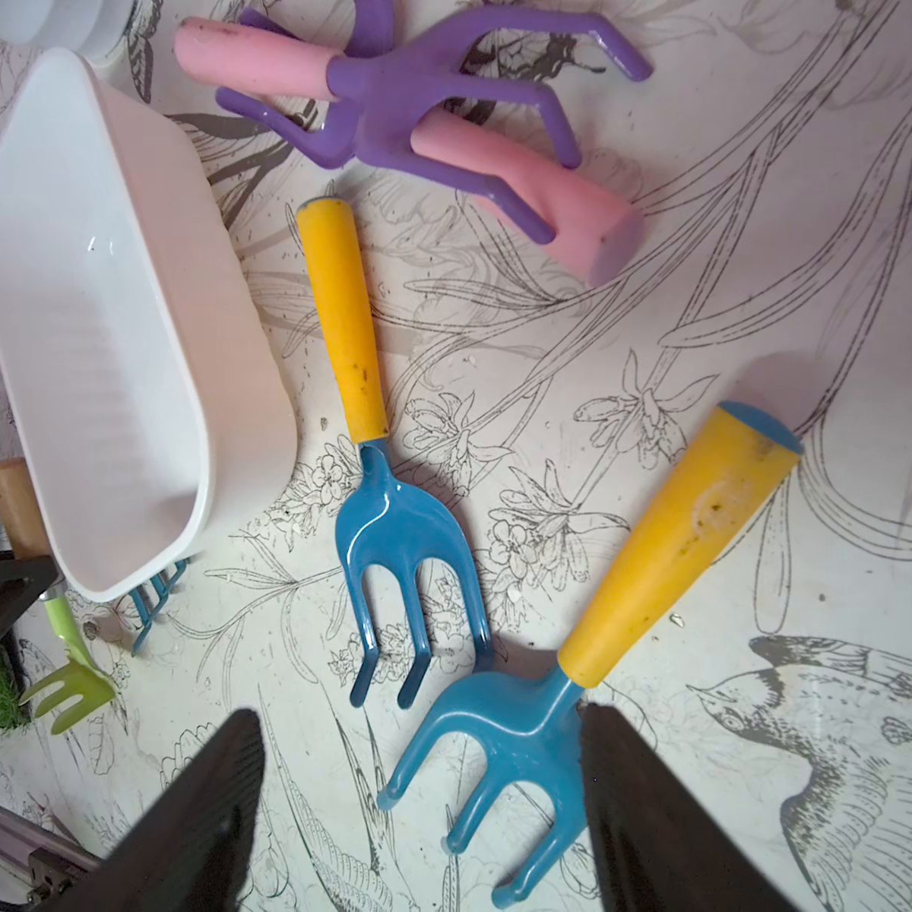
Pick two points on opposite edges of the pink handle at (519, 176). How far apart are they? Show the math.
True size ≈ 8.6 cm
Edge pixels: (432, 110), (630, 260)
Size in pixels = √((630 − 432)² + (260 − 110)²) = 248 px
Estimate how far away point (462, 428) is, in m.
0.218
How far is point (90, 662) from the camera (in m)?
0.401
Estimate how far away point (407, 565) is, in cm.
23.3
